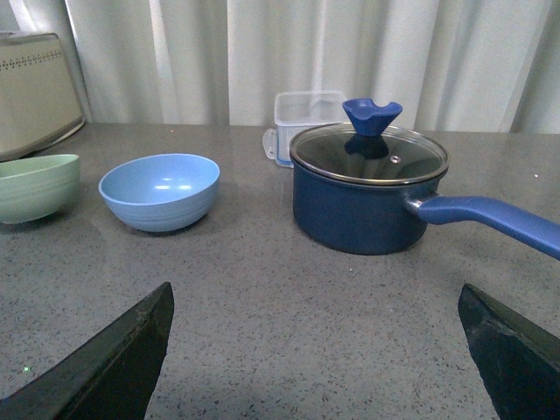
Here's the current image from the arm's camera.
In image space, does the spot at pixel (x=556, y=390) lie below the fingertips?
Yes.

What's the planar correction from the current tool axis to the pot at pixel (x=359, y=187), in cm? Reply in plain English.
The in-plane displacement from the gripper axis to the pot at pixel (x=359, y=187) amounts to 6.3cm to the right and 6.8cm down.

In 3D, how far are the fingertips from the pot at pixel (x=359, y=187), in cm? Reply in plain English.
The distance from the fingertips to the pot is 23.0cm.

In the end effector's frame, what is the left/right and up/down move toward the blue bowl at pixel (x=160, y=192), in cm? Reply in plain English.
To line the gripper up with the blue bowl at pixel (x=160, y=192) in its own frame, it should move 16.6cm to the left and 13.4cm down.

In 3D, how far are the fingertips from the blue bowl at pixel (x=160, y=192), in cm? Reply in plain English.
The distance from the fingertips to the blue bowl is 39.4cm.

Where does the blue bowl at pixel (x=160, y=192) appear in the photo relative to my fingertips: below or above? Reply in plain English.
In the photo, the blue bowl at pixel (x=160, y=192) is above the fingertips.

